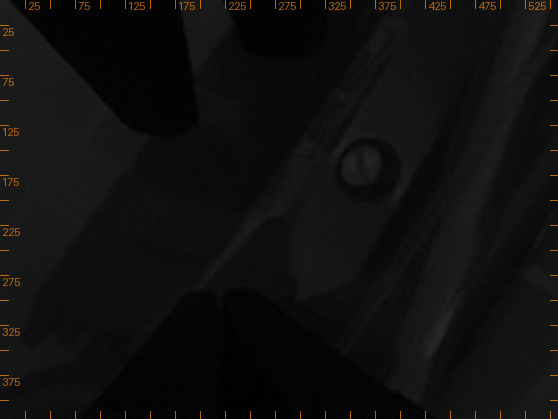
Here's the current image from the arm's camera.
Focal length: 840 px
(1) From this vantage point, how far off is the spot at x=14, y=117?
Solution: 18.6 cm
